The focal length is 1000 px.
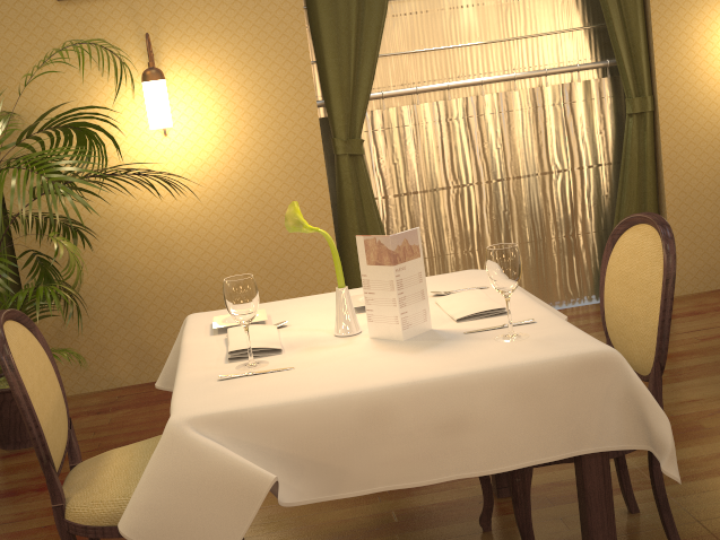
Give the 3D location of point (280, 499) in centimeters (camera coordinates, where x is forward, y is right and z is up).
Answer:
(219, -17, -50)

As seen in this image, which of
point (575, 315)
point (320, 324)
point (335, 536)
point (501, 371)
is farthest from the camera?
point (575, 315)

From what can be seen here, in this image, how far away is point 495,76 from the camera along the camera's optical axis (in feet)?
18.0

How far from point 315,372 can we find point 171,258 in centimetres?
301

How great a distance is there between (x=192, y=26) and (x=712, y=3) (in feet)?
9.09

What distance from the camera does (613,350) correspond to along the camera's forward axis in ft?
7.48

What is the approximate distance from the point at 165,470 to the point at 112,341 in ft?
10.6

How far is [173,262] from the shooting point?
207 inches

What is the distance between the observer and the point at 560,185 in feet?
18.5

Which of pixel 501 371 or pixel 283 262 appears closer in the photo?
pixel 501 371

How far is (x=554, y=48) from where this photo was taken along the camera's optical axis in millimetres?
5570

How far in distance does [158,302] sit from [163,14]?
4.86 feet

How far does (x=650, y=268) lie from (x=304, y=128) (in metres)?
2.84

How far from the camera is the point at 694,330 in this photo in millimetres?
4956

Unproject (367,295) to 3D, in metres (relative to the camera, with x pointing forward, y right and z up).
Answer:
(2.61, 0.02, -0.07)

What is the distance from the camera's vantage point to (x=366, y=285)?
2.60 metres

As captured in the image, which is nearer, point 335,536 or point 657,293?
point 657,293

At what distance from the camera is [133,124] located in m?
5.10

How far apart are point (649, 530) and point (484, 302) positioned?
0.89m

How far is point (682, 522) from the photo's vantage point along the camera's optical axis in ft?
9.89

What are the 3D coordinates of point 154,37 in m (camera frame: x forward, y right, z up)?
(5.05, -1.04, 1.17)

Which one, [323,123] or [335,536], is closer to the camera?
[335,536]

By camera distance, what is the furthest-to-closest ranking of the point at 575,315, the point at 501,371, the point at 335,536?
the point at 575,315 → the point at 335,536 → the point at 501,371
